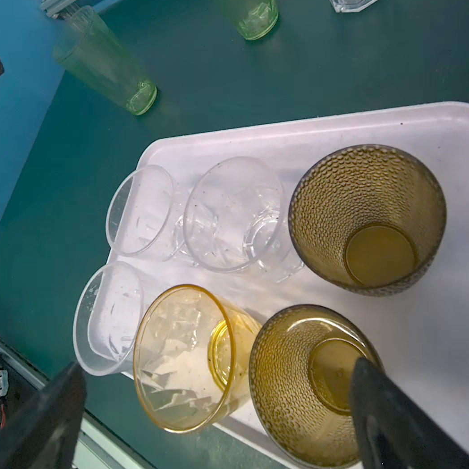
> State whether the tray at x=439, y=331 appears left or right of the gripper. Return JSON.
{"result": "right"}
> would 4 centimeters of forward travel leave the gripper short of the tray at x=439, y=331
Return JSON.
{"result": true}
